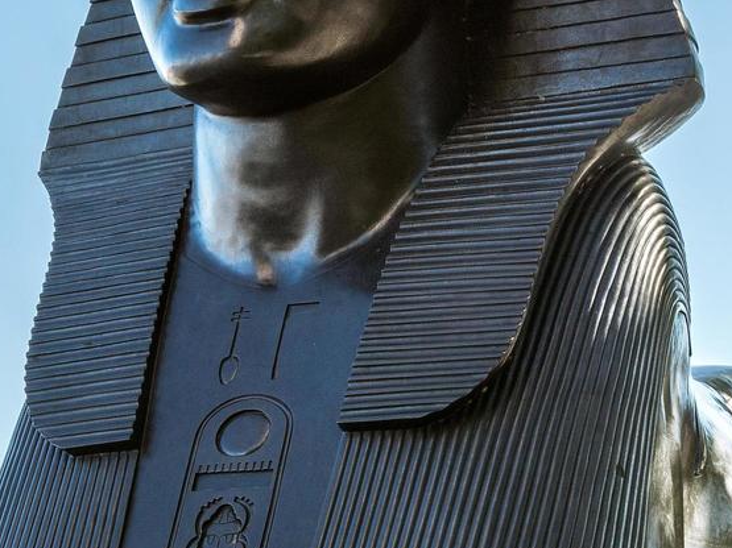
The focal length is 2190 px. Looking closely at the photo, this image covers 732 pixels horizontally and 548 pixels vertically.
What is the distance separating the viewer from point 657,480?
13.0 ft

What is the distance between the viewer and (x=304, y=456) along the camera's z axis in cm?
405

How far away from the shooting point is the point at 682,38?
4316 mm

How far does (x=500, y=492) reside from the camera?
382cm

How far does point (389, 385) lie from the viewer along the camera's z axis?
3.96 metres

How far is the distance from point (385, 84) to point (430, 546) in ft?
3.19

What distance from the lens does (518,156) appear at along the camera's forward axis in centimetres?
424

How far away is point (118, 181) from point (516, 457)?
1.32m

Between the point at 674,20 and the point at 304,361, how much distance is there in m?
1.00

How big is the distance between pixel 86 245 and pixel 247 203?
0.49 metres

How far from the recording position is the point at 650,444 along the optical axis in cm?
397

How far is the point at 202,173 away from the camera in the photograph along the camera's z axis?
446 cm

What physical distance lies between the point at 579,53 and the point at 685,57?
208mm

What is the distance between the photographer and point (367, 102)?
14.0 ft

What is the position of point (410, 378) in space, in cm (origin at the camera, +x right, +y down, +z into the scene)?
(8, 19, 395)

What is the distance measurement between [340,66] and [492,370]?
0.68m

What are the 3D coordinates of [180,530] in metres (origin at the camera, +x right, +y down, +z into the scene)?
(-0.35, 0.48, 4.10)

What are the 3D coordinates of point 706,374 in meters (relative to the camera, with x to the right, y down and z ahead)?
(0.80, 0.24, 5.25)
